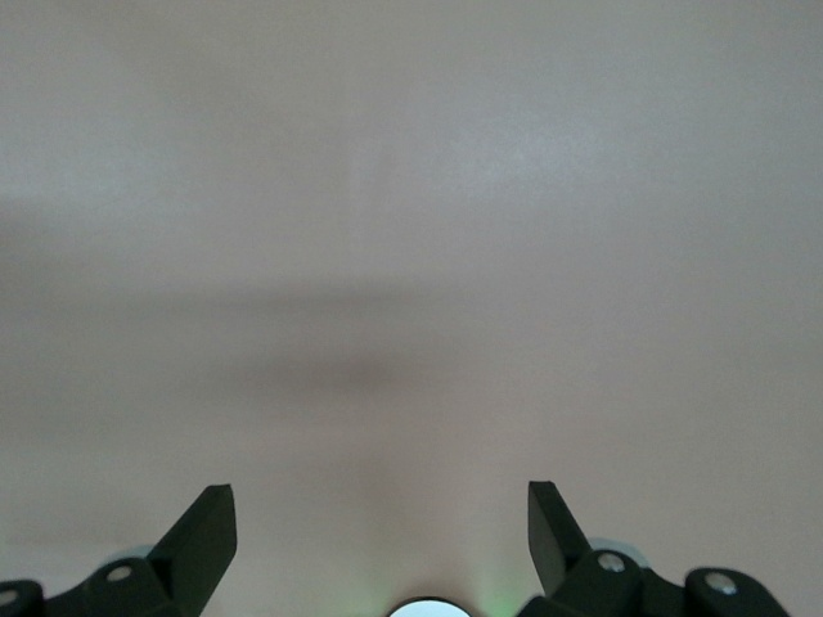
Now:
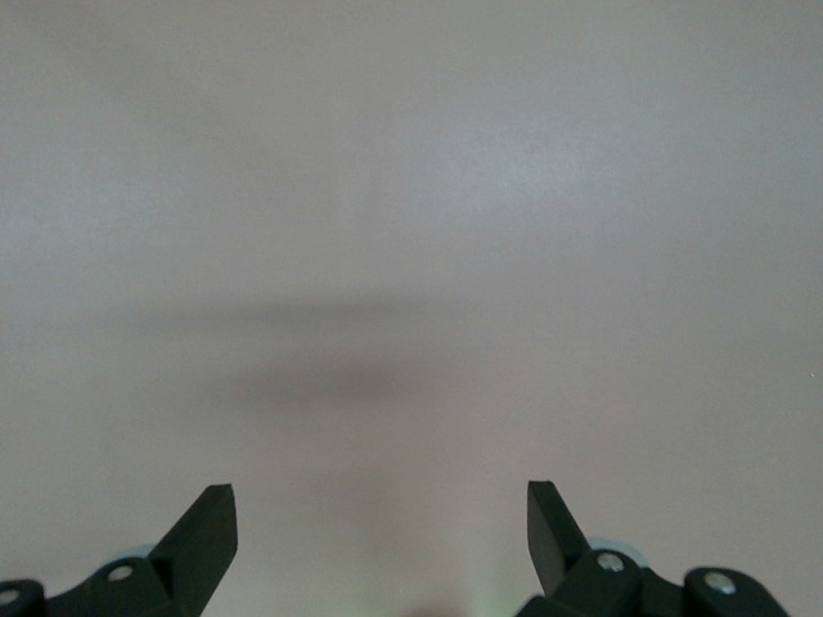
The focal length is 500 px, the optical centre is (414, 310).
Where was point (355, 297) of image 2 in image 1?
[364, 269]
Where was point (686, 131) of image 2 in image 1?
[707, 104]
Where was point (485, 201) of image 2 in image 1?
[499, 172]
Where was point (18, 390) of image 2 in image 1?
[24, 358]
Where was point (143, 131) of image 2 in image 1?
[150, 96]
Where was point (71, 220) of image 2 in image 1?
[77, 186]
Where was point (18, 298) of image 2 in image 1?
[24, 265]
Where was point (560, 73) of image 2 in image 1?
[579, 41]
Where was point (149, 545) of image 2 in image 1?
on the gripper
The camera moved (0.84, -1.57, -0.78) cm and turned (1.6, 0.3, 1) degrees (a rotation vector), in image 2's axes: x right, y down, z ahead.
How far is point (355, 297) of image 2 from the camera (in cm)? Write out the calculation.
Same point in image 1: (364, 269)
Lens distortion: small
Without the rotation = (364, 269) rotated by (-1.6, -0.3, -1) degrees = (361, 284)
Disparity in y = 284 − 297 = -13 px
Pixels from centre = 284 − 310 = -26 px
Depth = (focal length × move down − pixels from centre × move ahead) / disparity = (500 × (-1.57) − (-26) × (-0.78)) / (-13) = (-785 − 20.28) / (-13) = -805.28 / (-13) = 61.9 cm
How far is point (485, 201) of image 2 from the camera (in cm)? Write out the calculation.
Same point in image 1: (499, 172)
Lens distortion: small
Without the rotation = (499, 172) rotated by (-1.6, -0.3, -1) degrees = (493, 186)
Disparity in y = 186 − 201 = -15 px
Pixels from centre = 186 − 310 = -124 px
Depth = (focal length × move down − pixels from centre × move ahead) / disparity = (500 × (-1.57) − (-124) × (-0.78)) / (-15) = (-785 − 96.72) / (-15) = -881.72 / (-15) = 58.8 cm
